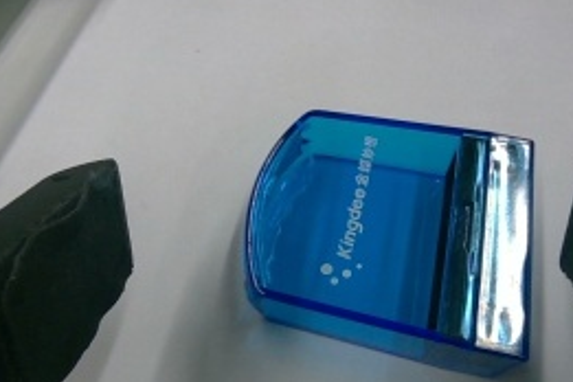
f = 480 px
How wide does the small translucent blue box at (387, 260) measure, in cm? around 6.0 cm
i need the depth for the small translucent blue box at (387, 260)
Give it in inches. around 4.5 in
